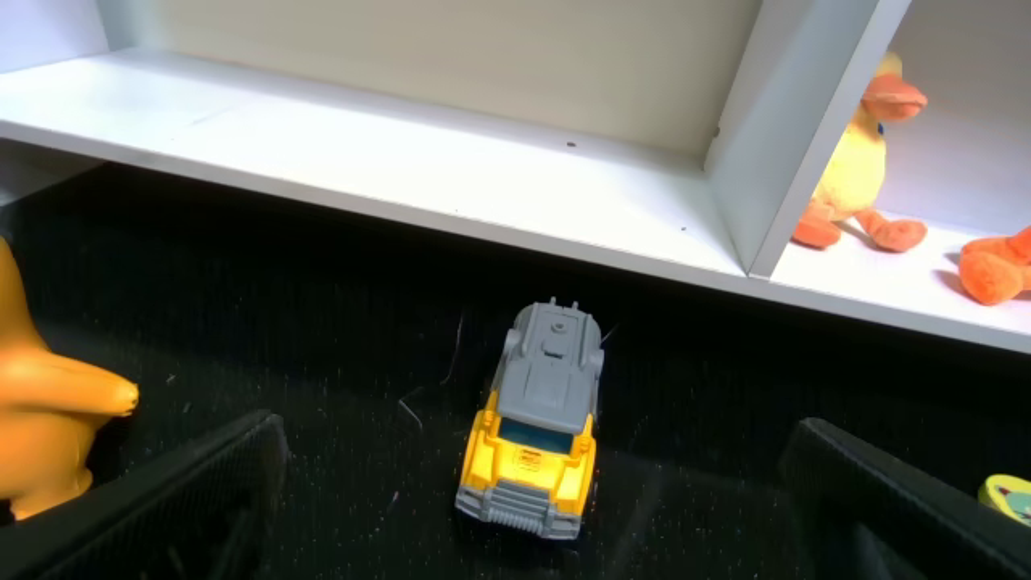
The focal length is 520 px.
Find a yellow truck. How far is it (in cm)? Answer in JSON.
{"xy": [527, 469], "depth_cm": 22.0}
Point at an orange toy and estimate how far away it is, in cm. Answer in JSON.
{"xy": [996, 256], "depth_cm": 28.2}
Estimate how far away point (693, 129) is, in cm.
43.2
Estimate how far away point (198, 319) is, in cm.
33.2
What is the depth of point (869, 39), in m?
0.221
